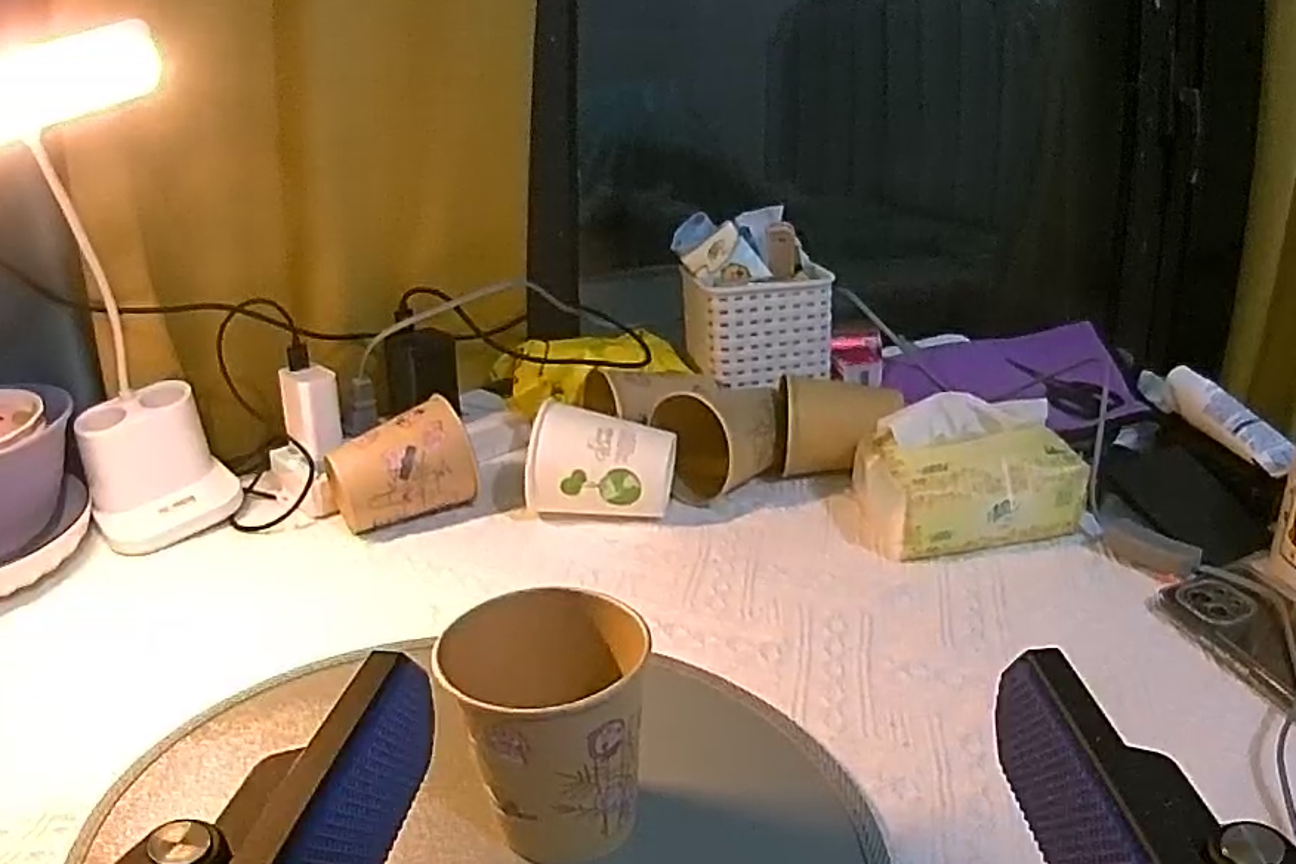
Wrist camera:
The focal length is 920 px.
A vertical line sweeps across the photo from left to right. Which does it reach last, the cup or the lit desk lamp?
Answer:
The cup.
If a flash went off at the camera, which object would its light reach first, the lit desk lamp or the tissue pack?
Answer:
The lit desk lamp.
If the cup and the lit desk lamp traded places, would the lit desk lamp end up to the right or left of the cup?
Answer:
Right.
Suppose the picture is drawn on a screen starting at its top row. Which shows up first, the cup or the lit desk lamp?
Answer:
The lit desk lamp.
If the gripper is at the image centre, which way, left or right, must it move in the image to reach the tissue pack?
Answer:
Right.
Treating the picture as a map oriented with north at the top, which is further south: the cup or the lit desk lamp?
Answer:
The cup.
